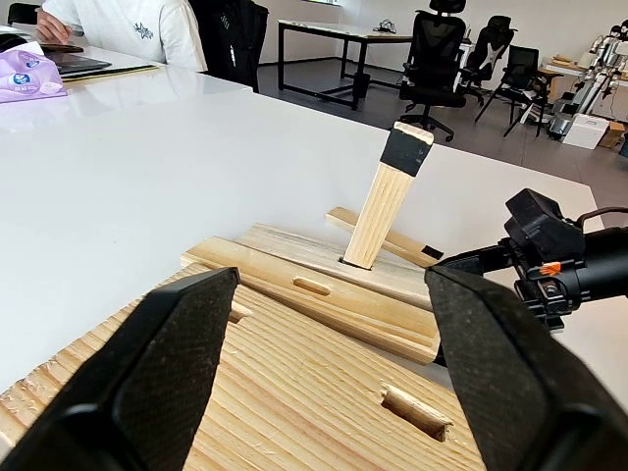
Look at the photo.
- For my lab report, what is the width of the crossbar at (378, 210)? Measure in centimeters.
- 2.7 cm.
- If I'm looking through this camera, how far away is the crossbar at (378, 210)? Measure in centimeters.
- 23.7 cm.
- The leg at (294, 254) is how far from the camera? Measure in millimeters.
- 278 mm.
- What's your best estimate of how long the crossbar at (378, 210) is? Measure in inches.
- 4.7 in.
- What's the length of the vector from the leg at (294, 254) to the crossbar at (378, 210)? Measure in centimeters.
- 8.9 cm.
